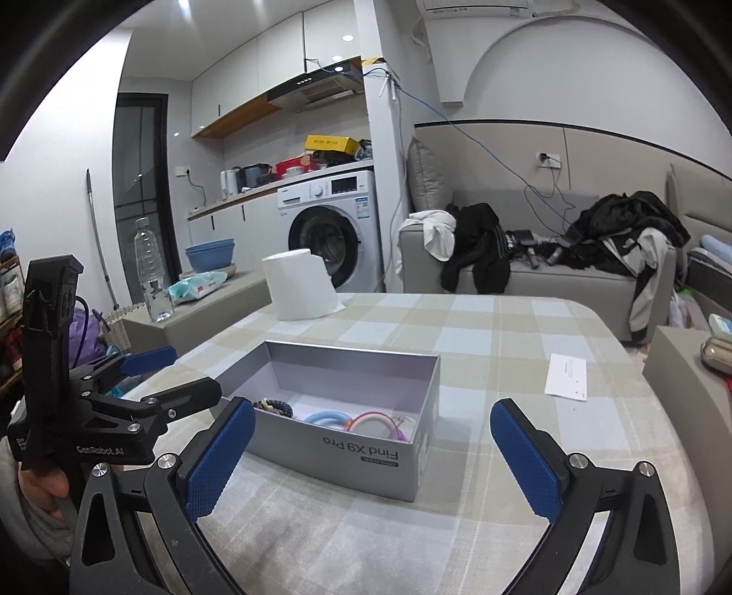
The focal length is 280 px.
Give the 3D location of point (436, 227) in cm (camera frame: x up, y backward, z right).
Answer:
(36.9, -109.2, 25.2)

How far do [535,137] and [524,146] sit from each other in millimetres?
105

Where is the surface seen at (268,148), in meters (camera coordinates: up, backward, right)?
(1.475, -2.013, -0.925)

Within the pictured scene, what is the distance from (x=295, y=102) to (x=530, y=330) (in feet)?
7.270

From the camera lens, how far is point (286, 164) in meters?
1.797

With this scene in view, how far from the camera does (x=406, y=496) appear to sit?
0.160 meters

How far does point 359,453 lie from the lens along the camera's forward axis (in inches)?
6.10

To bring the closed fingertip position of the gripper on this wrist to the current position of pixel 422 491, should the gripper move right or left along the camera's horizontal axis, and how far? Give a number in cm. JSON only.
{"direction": "right", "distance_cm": 3.3}

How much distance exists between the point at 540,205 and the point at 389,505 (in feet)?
5.429

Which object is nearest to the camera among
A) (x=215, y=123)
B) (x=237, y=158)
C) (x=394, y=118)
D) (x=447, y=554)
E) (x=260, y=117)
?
(x=447, y=554)

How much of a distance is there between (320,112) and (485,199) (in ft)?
4.731

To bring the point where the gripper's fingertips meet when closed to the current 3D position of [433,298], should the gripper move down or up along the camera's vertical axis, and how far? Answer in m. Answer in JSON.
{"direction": "up", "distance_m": 0.074}

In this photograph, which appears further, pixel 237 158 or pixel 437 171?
pixel 237 158

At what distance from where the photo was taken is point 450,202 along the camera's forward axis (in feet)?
4.831

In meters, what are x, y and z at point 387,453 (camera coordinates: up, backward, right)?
(-0.077, -0.147, 0.007)

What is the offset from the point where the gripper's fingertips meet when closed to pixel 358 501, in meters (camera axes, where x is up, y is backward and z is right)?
(-0.092, -0.039, -0.012)

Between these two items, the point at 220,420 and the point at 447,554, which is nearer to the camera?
the point at 220,420

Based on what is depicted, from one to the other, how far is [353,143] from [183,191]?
1.633 metres

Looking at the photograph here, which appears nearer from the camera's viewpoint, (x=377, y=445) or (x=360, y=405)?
(x=377, y=445)

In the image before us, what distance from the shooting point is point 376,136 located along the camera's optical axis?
1.218 m

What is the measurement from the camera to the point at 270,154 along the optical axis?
202.9 cm

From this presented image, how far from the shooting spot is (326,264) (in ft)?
5.279

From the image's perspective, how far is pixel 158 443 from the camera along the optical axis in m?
0.214

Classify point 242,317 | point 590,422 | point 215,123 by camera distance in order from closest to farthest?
point 590,422, point 242,317, point 215,123

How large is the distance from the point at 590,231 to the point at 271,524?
1492mm

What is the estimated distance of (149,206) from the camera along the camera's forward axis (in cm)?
161.1

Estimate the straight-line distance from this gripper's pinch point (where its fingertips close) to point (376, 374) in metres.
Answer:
0.120
